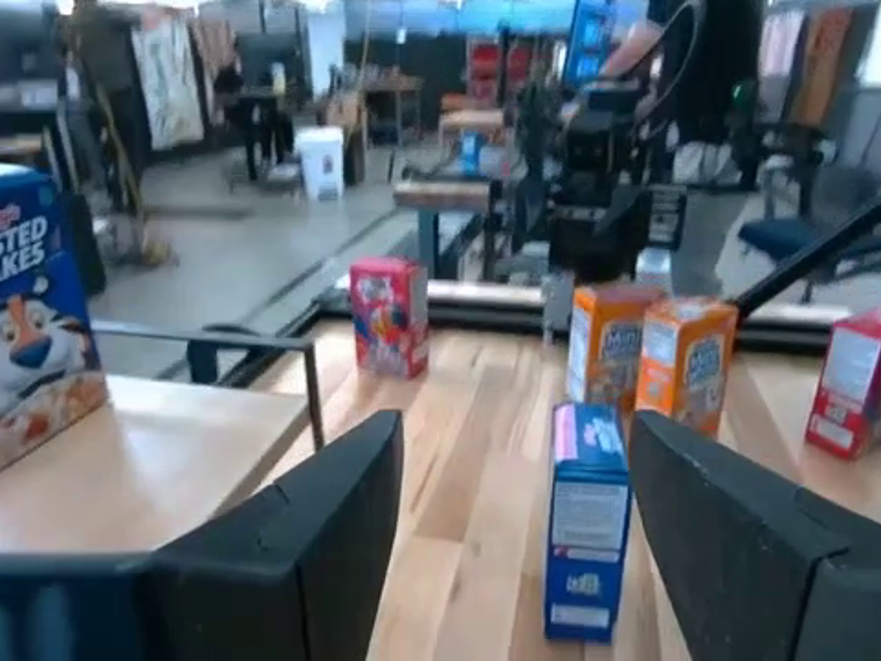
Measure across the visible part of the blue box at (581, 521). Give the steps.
True span ≈ 4.1 cm
Edge pixels: (550, 520), (629, 524)
Apparent span = √((629 - 550)² + (524 - 520)²) = 79 px
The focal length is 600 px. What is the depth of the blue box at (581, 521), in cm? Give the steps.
Distance from the camera = focal length · true span / apparent span = 600 · 4.1 / 79 = 31.1 cm
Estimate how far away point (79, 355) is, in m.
0.301
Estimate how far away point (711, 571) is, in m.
0.078
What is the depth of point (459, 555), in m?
0.418
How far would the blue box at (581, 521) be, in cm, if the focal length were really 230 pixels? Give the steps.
Distance from the camera = focal length · true span / apparent span = 230 · 4.1 / 79 = 11.9 cm
